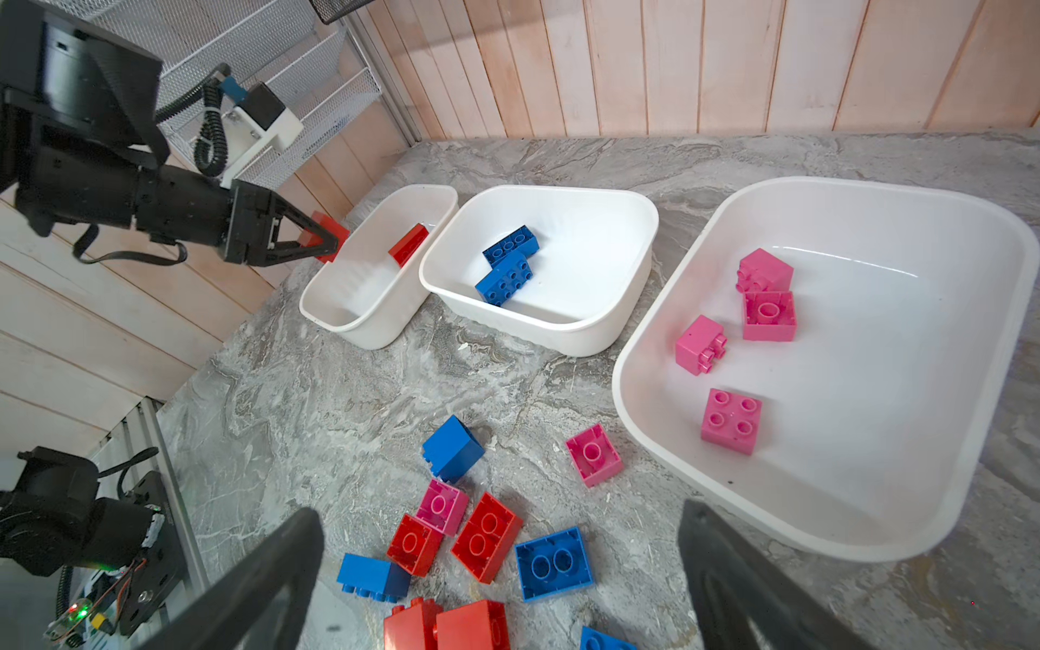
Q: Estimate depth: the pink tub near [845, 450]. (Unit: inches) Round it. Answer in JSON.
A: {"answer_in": 9}
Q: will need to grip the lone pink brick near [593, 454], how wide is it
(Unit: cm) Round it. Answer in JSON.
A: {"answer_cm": 3}
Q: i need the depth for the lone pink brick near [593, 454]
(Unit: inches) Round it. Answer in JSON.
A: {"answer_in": 11}
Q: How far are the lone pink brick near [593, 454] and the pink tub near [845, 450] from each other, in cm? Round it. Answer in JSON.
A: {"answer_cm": 16}
